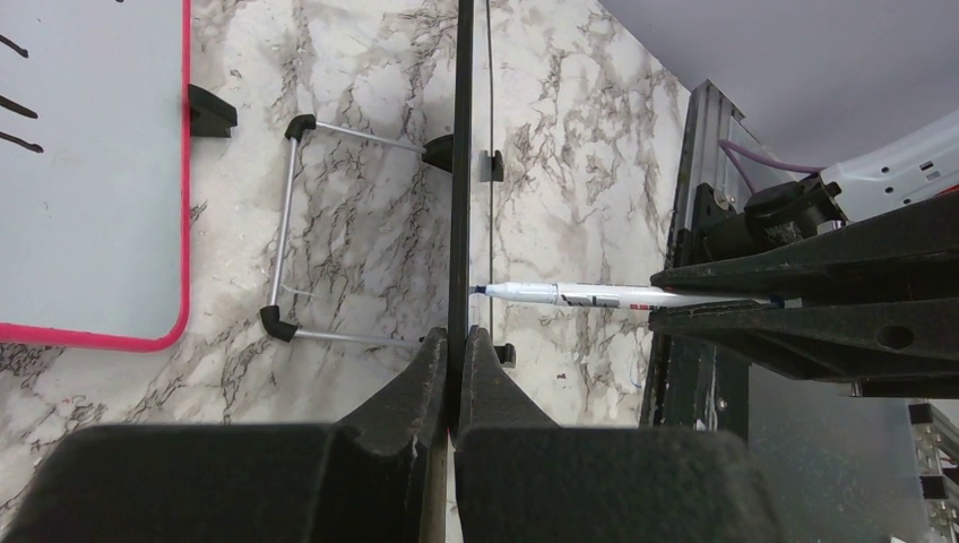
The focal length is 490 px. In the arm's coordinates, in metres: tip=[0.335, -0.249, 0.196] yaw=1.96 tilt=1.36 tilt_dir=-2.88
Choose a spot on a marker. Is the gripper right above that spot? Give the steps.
Marker: pixel (644, 299)
Where the gripper would land: (318, 425)
Error right in the picture ≈ 0.085 m
Error up in the picture ≈ 0.032 m
Picture right, in the arm's axes = (cos(yaw), sin(yaw)) = (cos(1.96), sin(1.96)) = (-0.379, 0.925)
Picture up, in the arm's axes = (-sin(yaw), cos(yaw)) = (-0.925, -0.379)
Move = error right · picture right + error up · picture up = 0.085 · (-0.379, 0.925) + 0.032 · (-0.925, -0.379) = (-0.062, 0.066) m
Target = tip + move = (0.335, -0.249) + (-0.062, 0.066) = (0.273, -0.183) m
Length of the move = √((-0.062)² + 0.066²) = 0.091 m
Lined up (within 0.02 m)? 0.091 ≥ 0.02, so no
